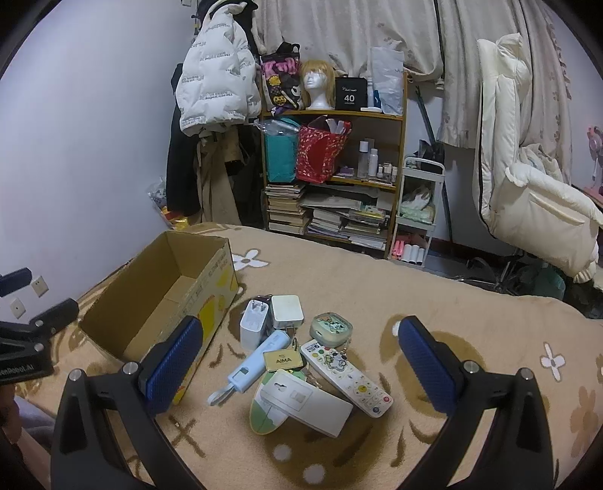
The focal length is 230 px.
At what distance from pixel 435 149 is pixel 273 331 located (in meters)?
0.934

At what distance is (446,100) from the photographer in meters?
0.777

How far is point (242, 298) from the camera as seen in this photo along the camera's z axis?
39.8cm

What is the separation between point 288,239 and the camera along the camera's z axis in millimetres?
586

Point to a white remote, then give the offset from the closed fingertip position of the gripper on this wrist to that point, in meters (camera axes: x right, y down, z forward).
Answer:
(345, 371), offset (0.056, 0.121, 0.140)

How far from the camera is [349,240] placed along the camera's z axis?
46.19 inches

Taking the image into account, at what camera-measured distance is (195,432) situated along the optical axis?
197 mm

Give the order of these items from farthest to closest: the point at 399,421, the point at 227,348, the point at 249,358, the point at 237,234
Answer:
the point at 237,234 → the point at 227,348 → the point at 249,358 → the point at 399,421

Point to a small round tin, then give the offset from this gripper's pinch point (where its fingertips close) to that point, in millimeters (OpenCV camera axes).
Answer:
(331, 327), offset (40, 71, 180)

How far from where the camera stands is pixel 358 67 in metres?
0.822

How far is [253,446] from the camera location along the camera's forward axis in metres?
0.192

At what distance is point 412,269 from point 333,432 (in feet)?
1.276

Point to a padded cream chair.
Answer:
(528, 188)

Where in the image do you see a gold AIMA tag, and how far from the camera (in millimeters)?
[283, 361], 281 millimeters

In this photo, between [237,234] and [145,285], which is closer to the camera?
[145,285]

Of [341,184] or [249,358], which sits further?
[341,184]

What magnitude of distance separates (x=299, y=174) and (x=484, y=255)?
1.215 meters

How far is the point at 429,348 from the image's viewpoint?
0.075 meters

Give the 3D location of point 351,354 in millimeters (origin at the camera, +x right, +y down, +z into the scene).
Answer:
(73, 150, 306)

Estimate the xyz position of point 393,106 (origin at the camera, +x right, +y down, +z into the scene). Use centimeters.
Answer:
(38.8, -60.8, 79.2)

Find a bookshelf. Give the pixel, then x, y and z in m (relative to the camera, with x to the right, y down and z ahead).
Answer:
[335,173], at (0.170, -0.378, 1.091)

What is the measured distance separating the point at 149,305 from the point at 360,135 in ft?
3.808

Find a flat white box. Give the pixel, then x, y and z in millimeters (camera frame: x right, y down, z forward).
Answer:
[307, 401], at (7, 179, 233)
